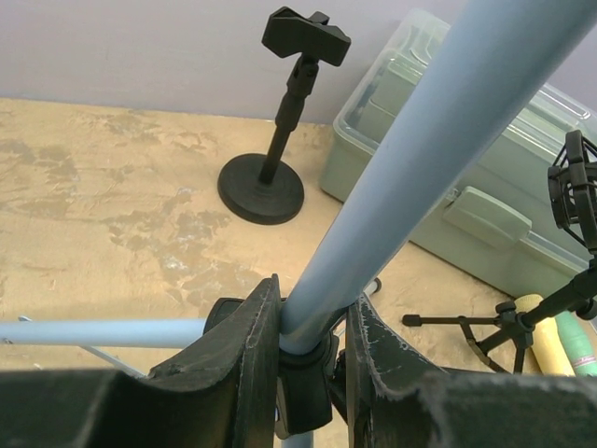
Report the depth value at the point at (55, 62). No need to be exact. Answer: 48 cm.
Compute the depth of the point at (151, 363) in camera coordinates. No need to be exact. Answer: 36 cm.
From this vantage point, how far off is the point at (71, 153)? No need to be exact. Answer: 47 cm.
Estimate depth: the point at (197, 70). No need to be exact. Answer: 53 cm.
Could you tell me how far apart the point at (461, 335) and the point at (318, 198) really are? No need to be exact. Answer: 25 cm.
Find the distance between the point at (318, 198) and the camera. No need to be exact. Answer: 55 cm.
